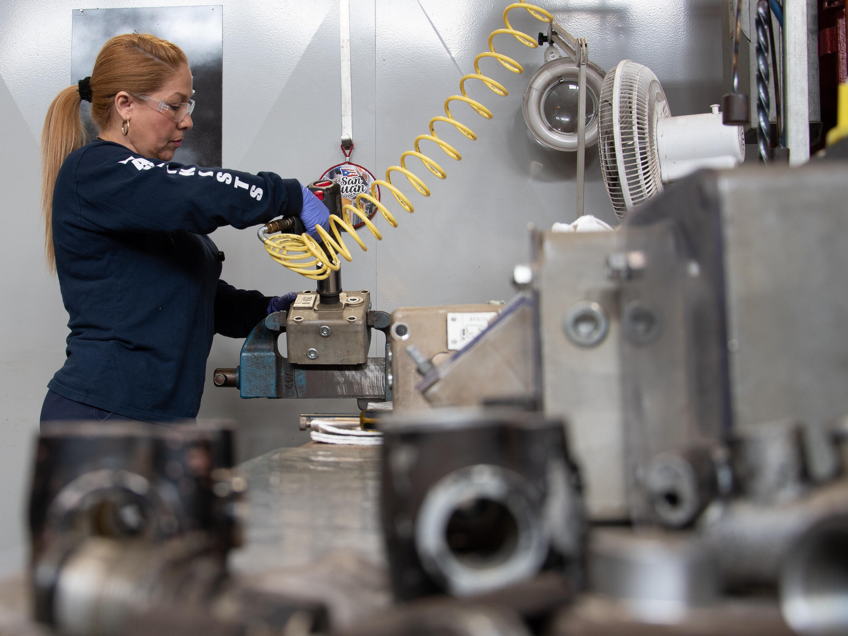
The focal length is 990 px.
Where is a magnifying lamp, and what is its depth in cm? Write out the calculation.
Location: (562, 104)
Endpoints: (554, 149), (569, 57)
Apparent size = sqrt((569 - 554)**2 + (149 - 57)**2) = 93 px
Actual size ~ 20.9 cm
Distance from the camera = focal length * actual size / apparent size = 990 * 20.9 / 93 = 222.5 cm
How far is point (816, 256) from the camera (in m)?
0.85
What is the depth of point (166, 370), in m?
1.72
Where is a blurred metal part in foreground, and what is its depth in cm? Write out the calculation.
Location: (477, 502)
Endpoints: (382, 500), (579, 502)
Apparent size = sqrt((579 - 382)**2 + (502 - 500)**2) = 197 px
Actual size ~ 14.8 cm
Distance from the camera = focal length * actual size / apparent size = 990 * 14.8 / 197 = 74.4 cm
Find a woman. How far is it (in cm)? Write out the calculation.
Location: (144, 238)
Endpoints: (144, 34), (144, 419)
Apparent size = 419 - 34 = 385 px
Actual size ~ 66.2 cm
Distance from the camera = focal length * actual size / apparent size = 990 * 66.2 / 385 = 170.2 cm
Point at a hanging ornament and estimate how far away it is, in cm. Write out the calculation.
Location: (354, 185)
Endpoints: (344, 150), (372, 218)
Apparent size = sqrt((372 - 344)**2 + (218 - 150)**2) = 74 px
Actual size ~ 18.3 cm
Distance from the camera = focal length * actual size / apparent size = 990 * 18.3 / 74 = 244.8 cm
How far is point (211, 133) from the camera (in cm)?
249.9
